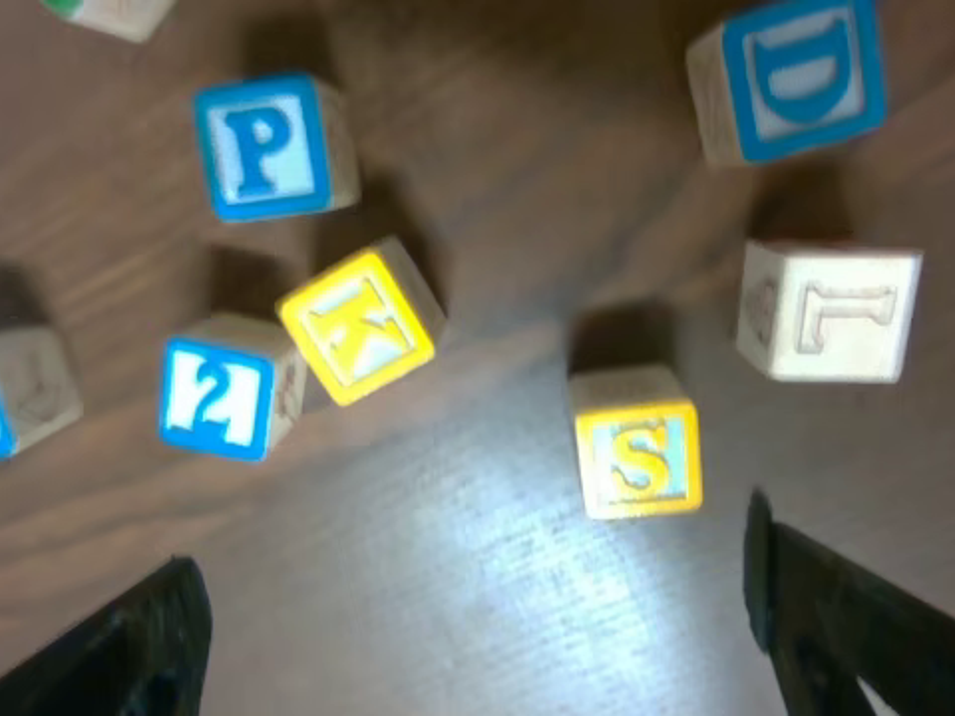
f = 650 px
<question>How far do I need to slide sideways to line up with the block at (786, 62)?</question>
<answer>right by 6.9 cm</answer>
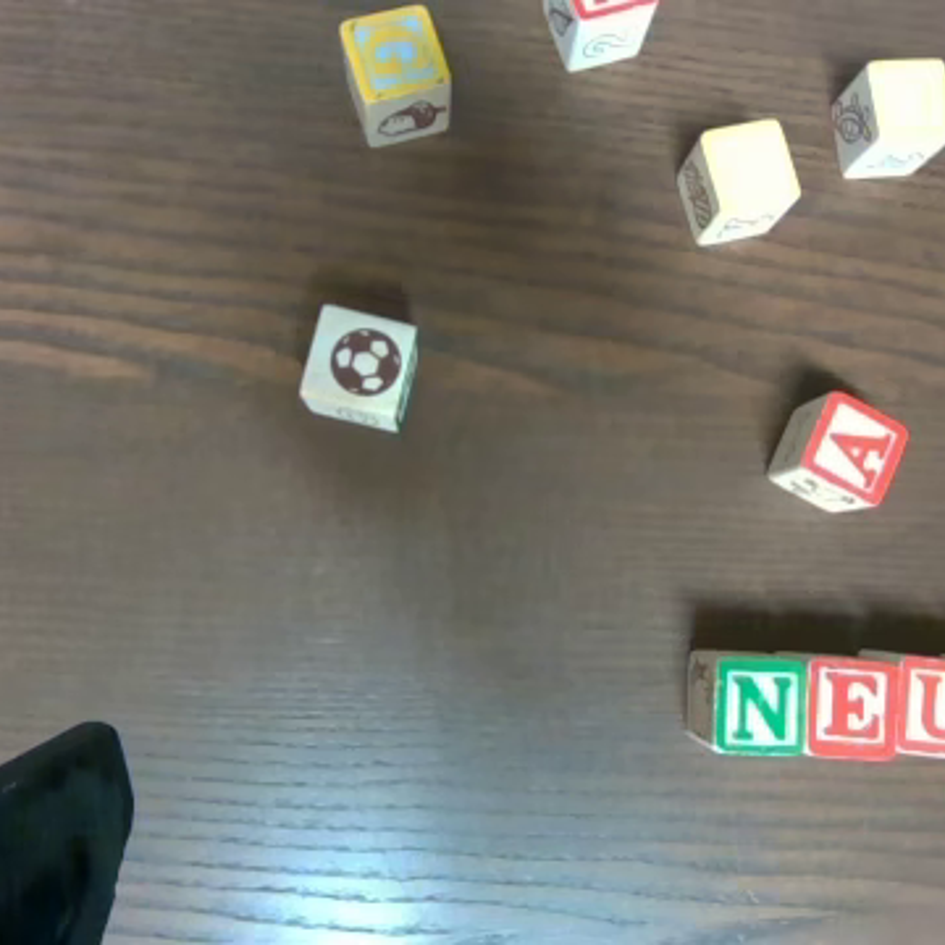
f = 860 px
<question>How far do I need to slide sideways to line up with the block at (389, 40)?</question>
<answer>left by 4.7 cm</answer>
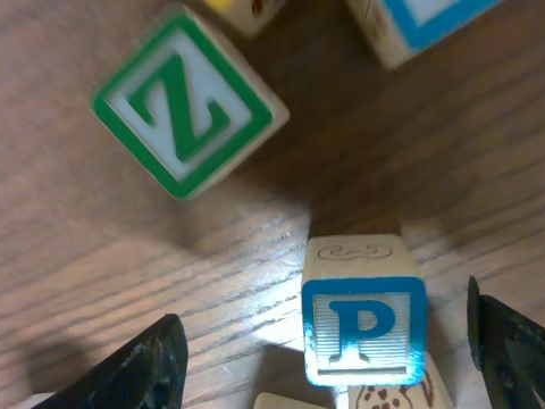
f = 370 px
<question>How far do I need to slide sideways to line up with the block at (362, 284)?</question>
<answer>right by 1.1 cm</answer>
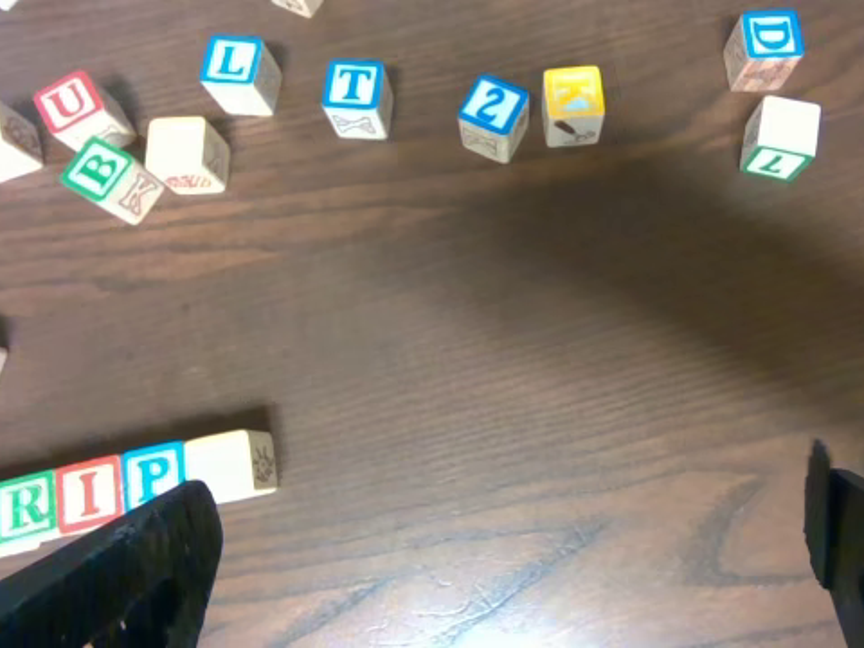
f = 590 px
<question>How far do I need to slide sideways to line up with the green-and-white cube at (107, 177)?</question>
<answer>left by 21.2 cm</answer>
